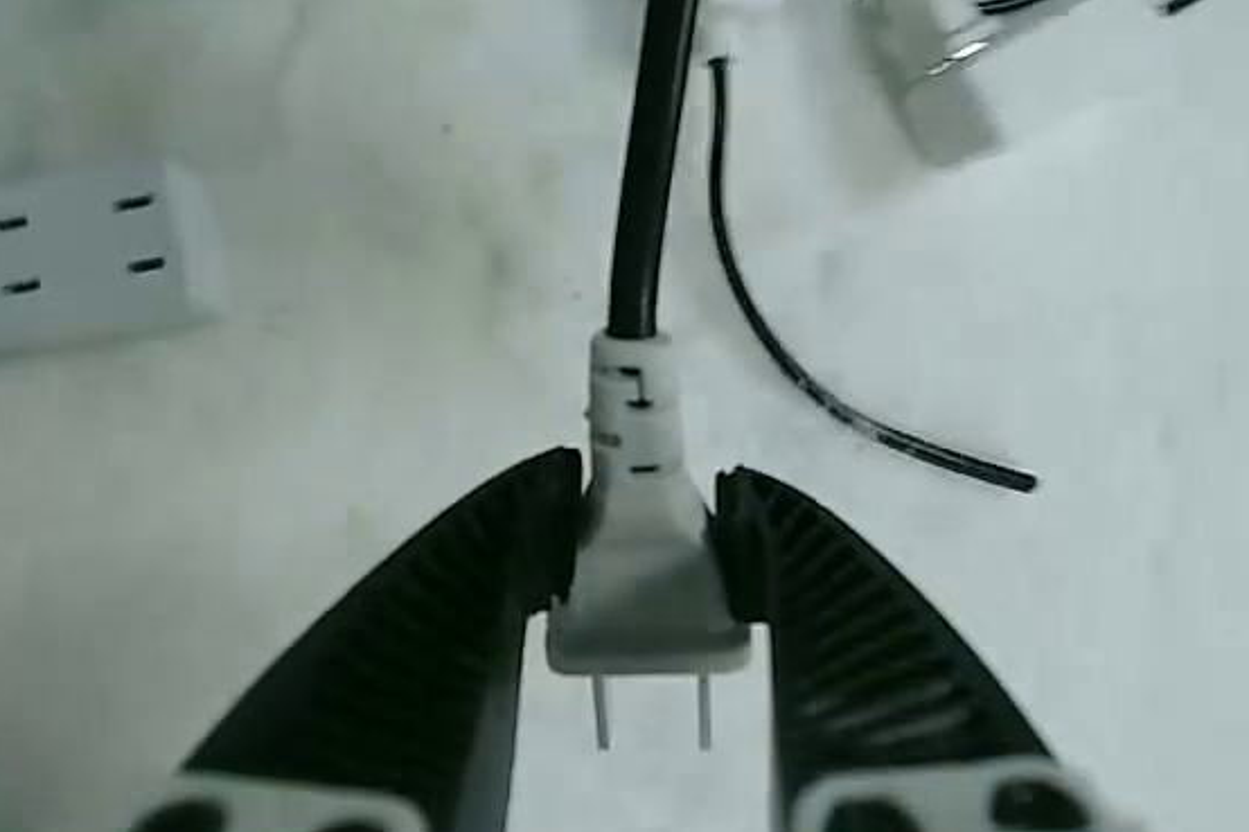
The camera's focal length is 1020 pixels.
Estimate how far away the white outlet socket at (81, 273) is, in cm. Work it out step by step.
Actual size: about 3.4 cm
Opposite edges: (67, 170), (91, 344)
Size in pixels = sqrt((91 - 67)^2 + (344 - 170)^2) = 176 px
Depth = focal length * actual size / size in pixels = 1020 * 3.4 / 176 = 19.7 cm
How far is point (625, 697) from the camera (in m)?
0.21
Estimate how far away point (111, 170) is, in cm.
20.2
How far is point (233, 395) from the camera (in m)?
0.20
